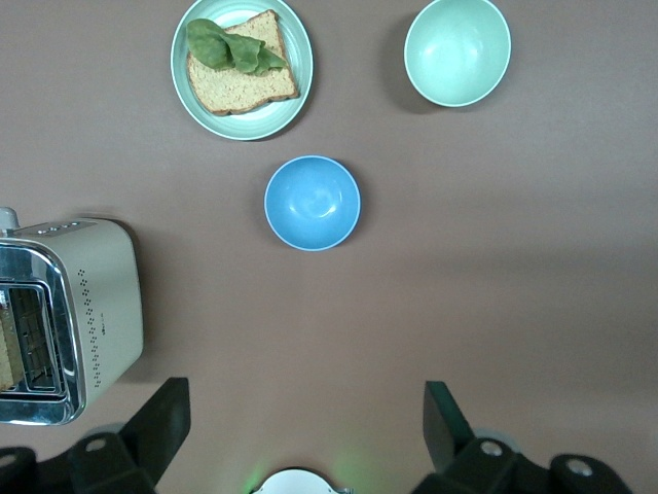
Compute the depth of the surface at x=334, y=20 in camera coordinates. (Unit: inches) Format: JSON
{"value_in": 21.8}
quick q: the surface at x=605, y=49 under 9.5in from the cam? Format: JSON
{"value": false}
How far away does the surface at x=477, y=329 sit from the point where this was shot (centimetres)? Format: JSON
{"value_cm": 65.4}
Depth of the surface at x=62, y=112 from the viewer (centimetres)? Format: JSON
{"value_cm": 59.8}
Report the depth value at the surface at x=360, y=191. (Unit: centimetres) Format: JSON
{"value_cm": 61.1}
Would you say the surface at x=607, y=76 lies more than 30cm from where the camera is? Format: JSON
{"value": true}
